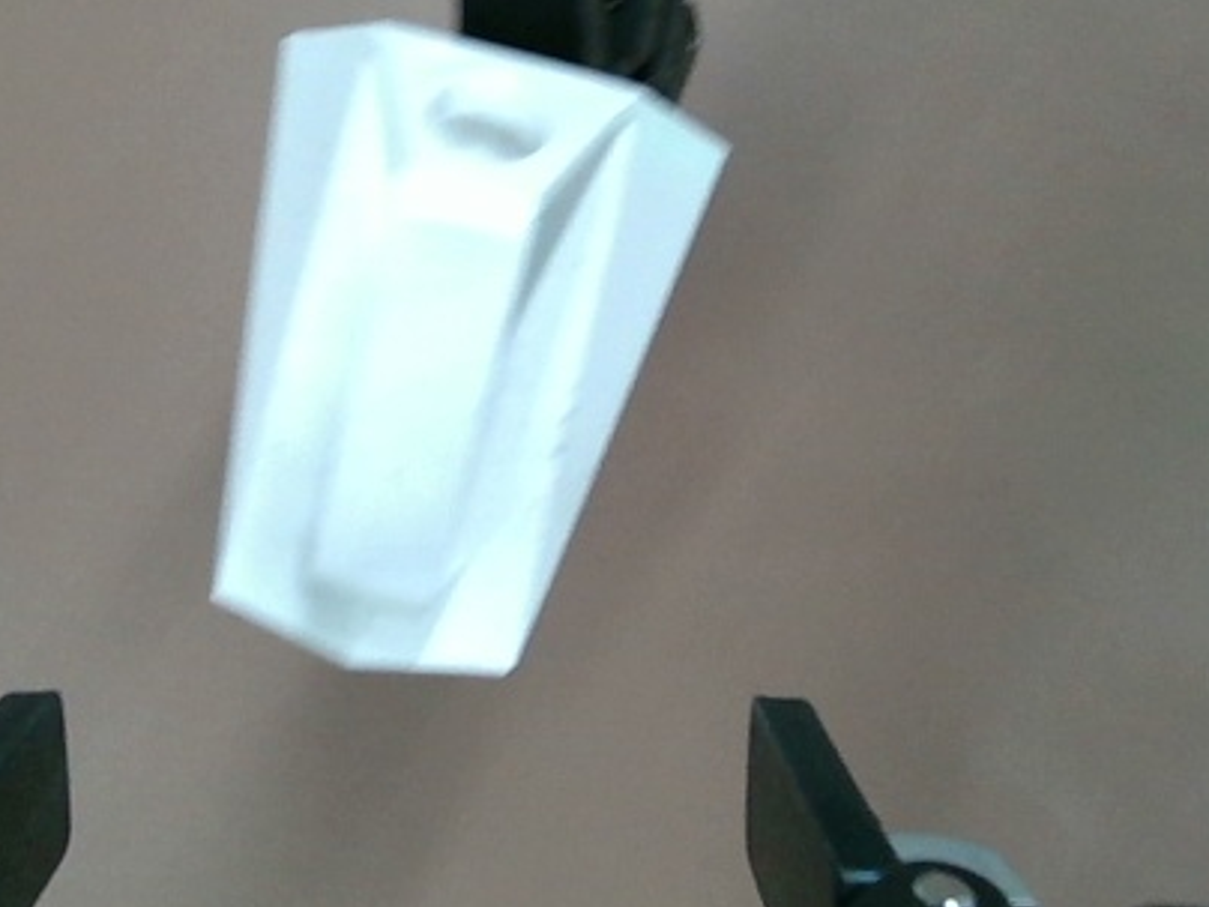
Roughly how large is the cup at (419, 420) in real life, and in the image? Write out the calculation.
Actual span ≈ 12.6 cm
Edge pixels: (356, 668), (515, 53)
Span in the image = √((515 - 356)² + (668 - 53)²) = 635 px
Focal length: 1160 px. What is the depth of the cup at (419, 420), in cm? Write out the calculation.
Distance = focal length · actual span / span in the image = 1160 · 12.6 / 635 = 23.0 cm
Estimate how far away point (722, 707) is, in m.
0.60
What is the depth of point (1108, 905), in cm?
60.4
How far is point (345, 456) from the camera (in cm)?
23.0
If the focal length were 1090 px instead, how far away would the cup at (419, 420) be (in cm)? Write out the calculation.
Distance = focal length · actual span / span in the image = 1090 · 12.6 / 635 = 21.6 cm
